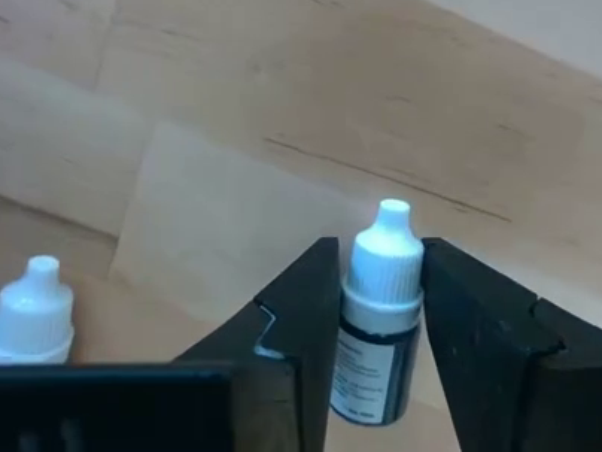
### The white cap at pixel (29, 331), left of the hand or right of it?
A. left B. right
A. left

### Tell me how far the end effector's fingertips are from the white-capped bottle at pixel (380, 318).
17 millimetres

